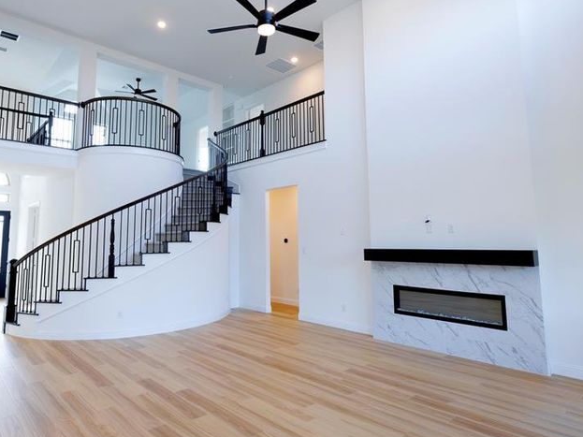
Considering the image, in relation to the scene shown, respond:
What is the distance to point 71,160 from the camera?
6.99 m

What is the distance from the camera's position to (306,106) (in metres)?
8.55

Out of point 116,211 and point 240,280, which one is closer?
point 116,211

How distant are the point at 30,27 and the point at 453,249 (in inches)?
334

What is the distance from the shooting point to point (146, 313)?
571cm

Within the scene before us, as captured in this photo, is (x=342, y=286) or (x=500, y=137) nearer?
(x=500, y=137)

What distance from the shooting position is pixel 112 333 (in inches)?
215

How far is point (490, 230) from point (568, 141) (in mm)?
1244

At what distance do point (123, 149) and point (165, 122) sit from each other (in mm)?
1534

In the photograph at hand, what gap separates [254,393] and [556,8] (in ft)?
17.4

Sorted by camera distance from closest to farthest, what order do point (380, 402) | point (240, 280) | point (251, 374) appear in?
point (380, 402) < point (251, 374) < point (240, 280)

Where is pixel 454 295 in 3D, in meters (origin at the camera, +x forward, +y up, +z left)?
(4.95, -0.97, -2.07)

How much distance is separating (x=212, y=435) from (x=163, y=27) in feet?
23.7

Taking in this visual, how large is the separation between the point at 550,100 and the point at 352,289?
11.9 ft

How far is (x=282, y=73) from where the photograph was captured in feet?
31.1

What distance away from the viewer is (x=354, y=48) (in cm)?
644

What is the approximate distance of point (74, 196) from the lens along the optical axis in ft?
23.2

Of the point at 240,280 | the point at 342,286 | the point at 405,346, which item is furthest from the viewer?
the point at 240,280

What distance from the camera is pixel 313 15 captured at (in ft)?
22.3

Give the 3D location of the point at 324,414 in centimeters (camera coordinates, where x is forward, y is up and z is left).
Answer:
(316, -161, -26)

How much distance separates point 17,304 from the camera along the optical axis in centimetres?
610

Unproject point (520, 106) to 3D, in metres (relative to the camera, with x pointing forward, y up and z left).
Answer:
(4.45, 1.32, -2.65)

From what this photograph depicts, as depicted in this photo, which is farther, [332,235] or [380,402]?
[332,235]
